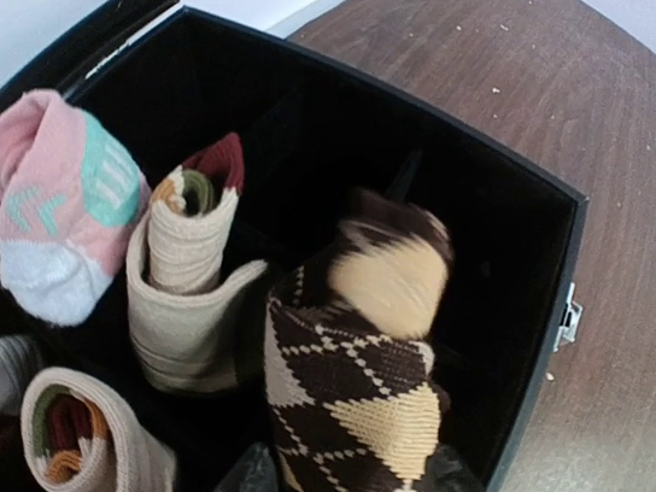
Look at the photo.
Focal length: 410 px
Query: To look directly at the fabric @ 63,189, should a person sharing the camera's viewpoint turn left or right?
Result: left
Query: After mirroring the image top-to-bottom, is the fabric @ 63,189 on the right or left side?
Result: left
